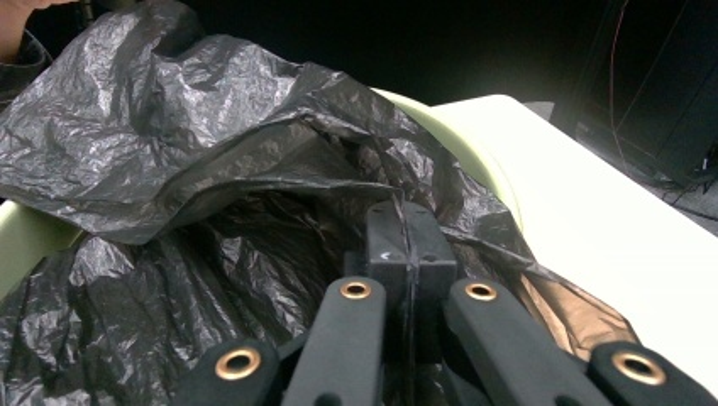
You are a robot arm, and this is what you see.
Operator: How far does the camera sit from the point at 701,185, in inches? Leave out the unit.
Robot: 54.9
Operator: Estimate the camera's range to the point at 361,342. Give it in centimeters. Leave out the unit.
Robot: 5.7
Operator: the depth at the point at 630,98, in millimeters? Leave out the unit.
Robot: 1319
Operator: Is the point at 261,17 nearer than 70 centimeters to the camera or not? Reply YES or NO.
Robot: NO
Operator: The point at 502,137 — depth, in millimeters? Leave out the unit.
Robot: 541
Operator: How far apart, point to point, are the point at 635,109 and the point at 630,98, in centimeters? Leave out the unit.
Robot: 4.2
